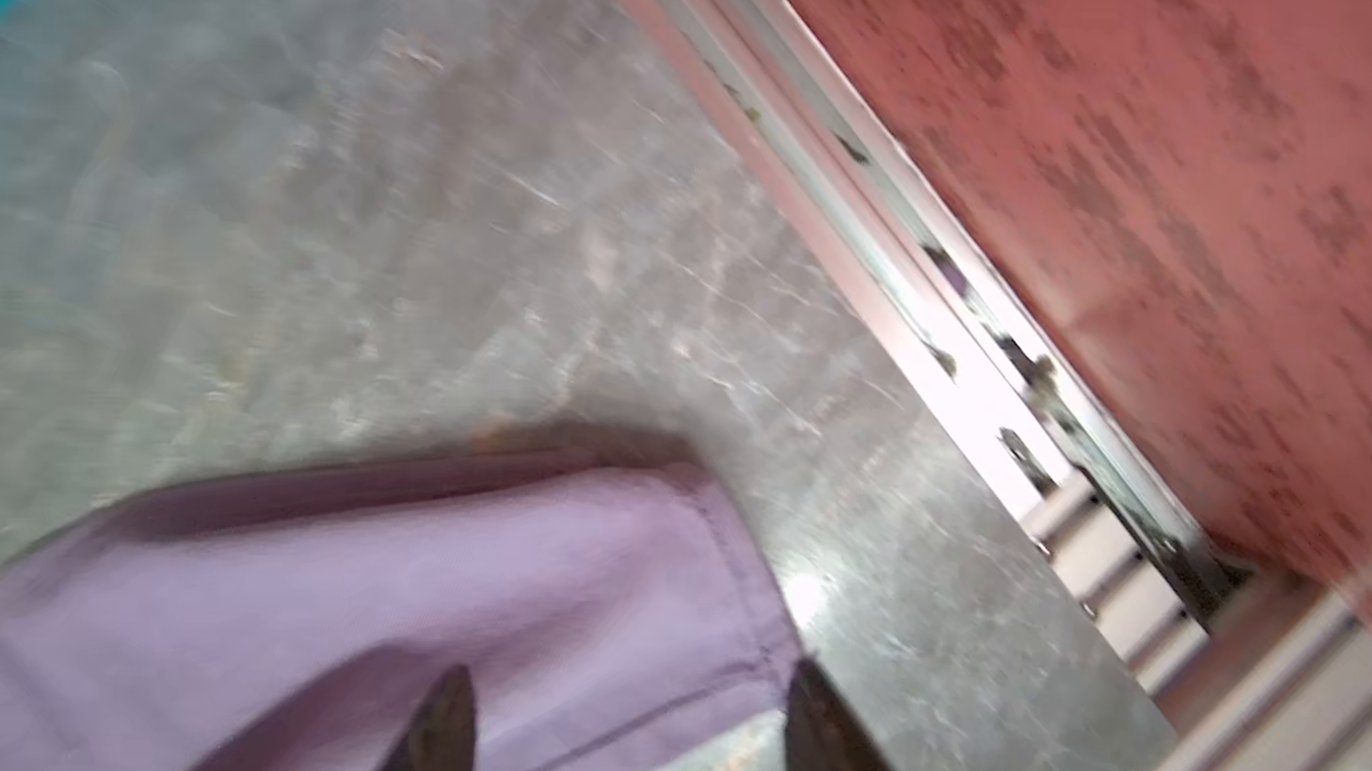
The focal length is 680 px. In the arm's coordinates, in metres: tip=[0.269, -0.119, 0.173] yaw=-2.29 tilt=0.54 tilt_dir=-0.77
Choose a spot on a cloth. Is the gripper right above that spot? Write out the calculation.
Cloth: pixel (102, 763)
Going straight down, the gripper lands at: (611, 507)
Offset right in the image ~ -0.187 m
Offset up in the image ~ -0.088 m
Image right, in the arm's axes = (cos(yaw), sin(yaw)) = (cos(-2.29), sin(-2.29)) = (-0.659, -0.752)
Image up, in the arm's axes = (-sin(yaw), cos(yaw)) = (0.752, -0.659)
Move = offset right * image right + offset up * image up = -0.187 * (-0.659, -0.752) + (-0.088) * (0.752, -0.659) = (0.057, 0.199) m
Target = tip + move = (0.269, -0.119) + (0.057, 0.199) = (0.326, 0.080) m
Length of the move = sqrt(0.057**2 + 0.199**2) = 0.207 m
Lined up (within 0.02 m)? 0.207 >= 0.02, so no
